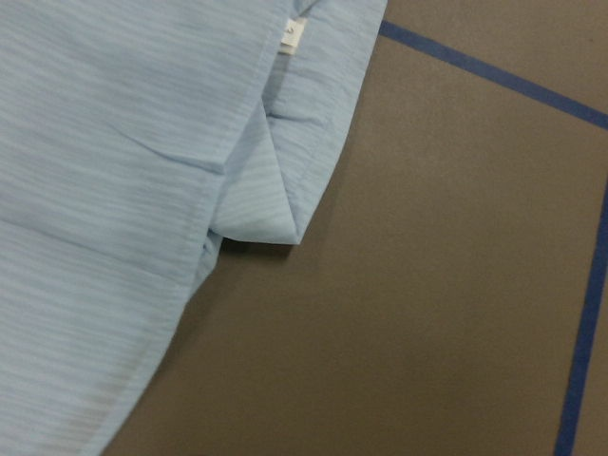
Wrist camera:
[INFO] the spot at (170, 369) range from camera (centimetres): 20.2
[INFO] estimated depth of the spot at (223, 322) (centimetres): 21.0
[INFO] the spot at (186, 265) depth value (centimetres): 21.0
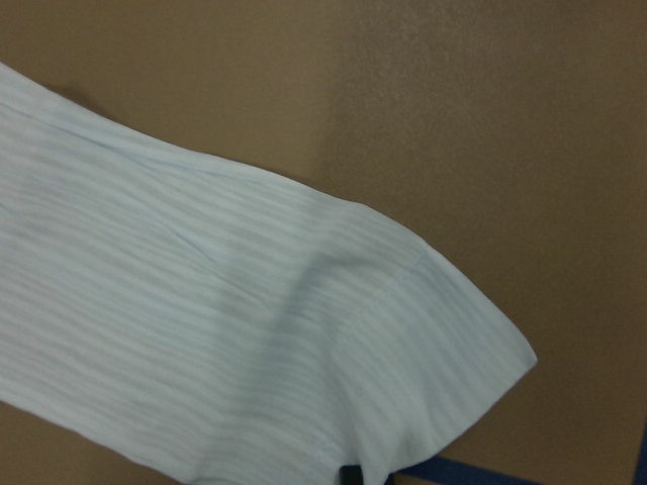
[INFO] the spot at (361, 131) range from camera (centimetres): 18.8
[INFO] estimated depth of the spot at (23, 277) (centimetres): 19.0
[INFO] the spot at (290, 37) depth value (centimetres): 19.1
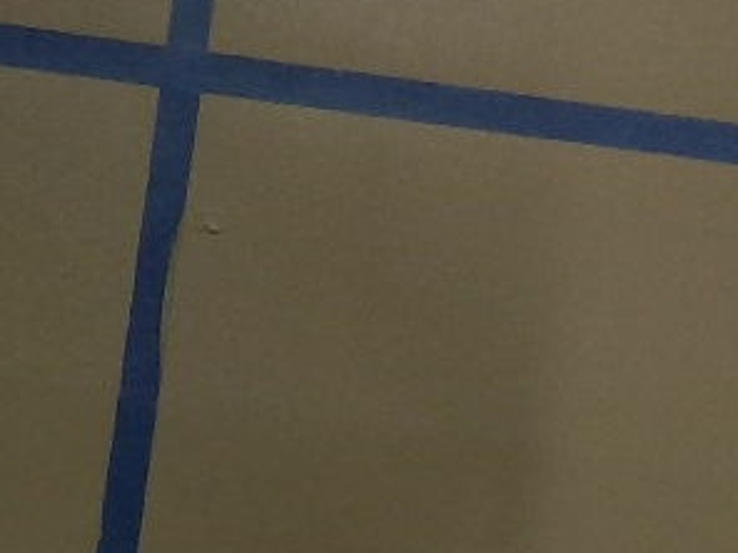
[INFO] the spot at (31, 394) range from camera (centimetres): 26.3
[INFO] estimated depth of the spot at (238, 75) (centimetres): 28.1
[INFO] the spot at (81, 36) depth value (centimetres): 27.5
